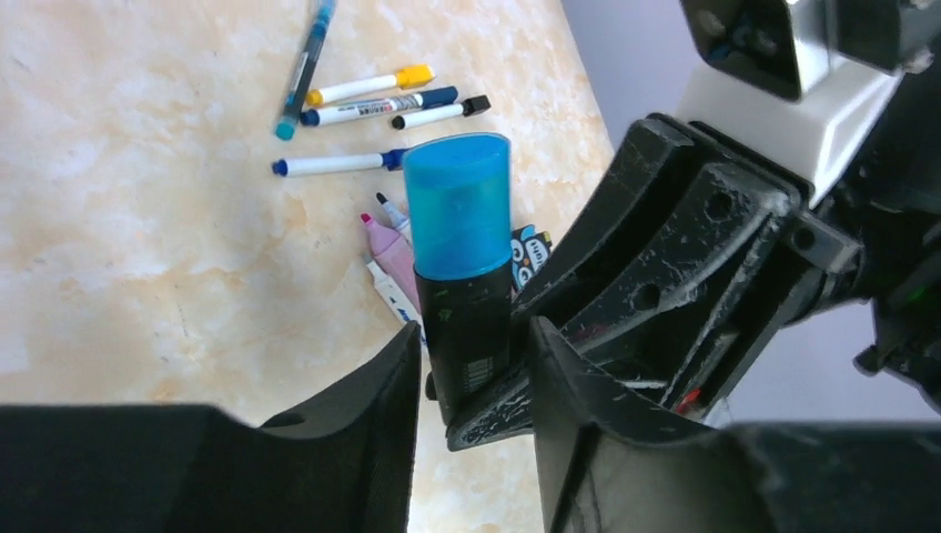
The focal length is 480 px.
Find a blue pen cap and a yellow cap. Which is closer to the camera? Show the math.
Blue pen cap: at (455, 167), depth ~ 10.6 cm
Yellow cap: at (416, 74), depth ~ 35.3 cm
Depths: 10.6 < 35.3
Closer: blue pen cap
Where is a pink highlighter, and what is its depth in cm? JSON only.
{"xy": [390, 249], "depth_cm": 29.8}
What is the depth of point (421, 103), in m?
0.353
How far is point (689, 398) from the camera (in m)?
0.174
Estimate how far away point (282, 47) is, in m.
0.292
